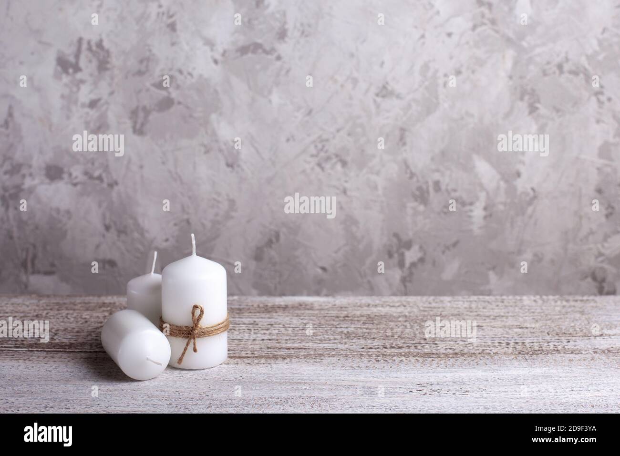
I need to know which is larger in reality, the jute twine wrapped around candle at (194,329) or the short white candle at (181,302). short white candle
How far should the jaws open to grab the short white candle at (181,302) (cm)? 4.8
The jute twine wrapped around candle at (194,329) is how far from the camera (cm)? 63.1
What is the distance between the camera and the short white candle at (181,302) (cm)? 63.3
